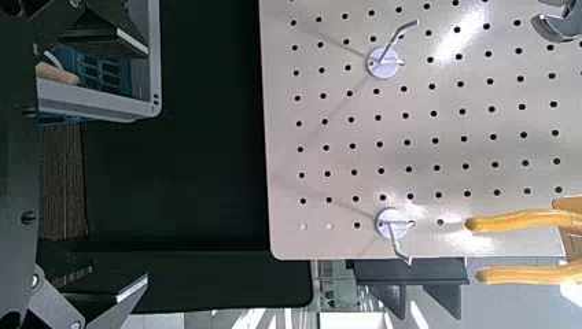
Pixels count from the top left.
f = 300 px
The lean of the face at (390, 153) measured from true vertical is 88°.
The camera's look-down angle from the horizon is 84°.
